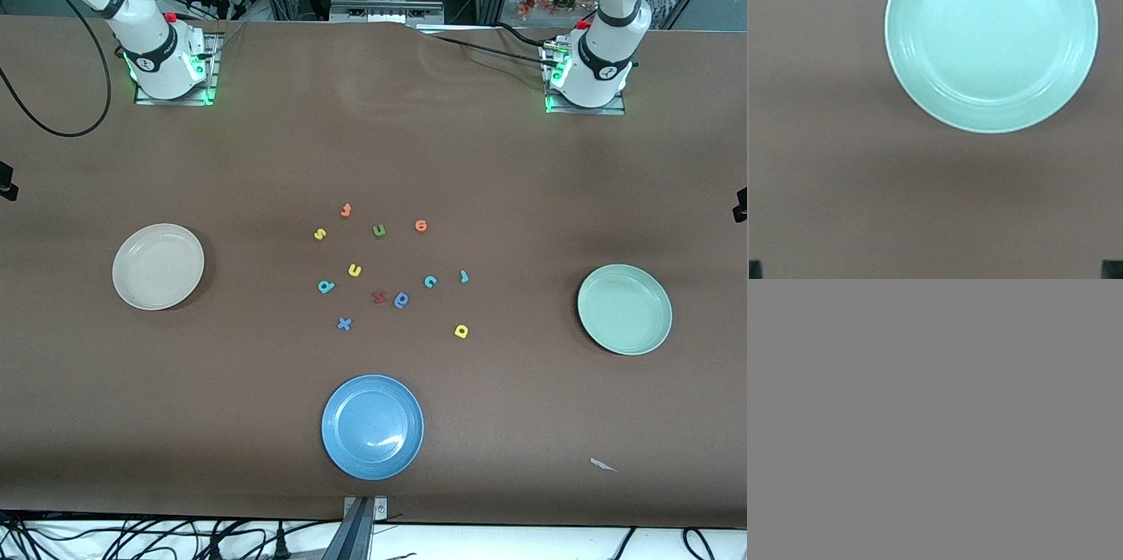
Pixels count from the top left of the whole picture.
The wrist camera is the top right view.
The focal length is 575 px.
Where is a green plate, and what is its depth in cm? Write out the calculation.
Pixel: (992, 27)
Edge pixels: (884, 28), (1098, 28)
Apparent size = 1098 - 884 = 214 px
Actual size ≈ 19.8 cm
Distance = focal length × actual size / apparent size = 575 × 19.8 / 214 = 53.2 cm
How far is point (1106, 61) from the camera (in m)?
0.56
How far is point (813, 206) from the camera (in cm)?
58.3
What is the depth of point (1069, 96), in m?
0.54
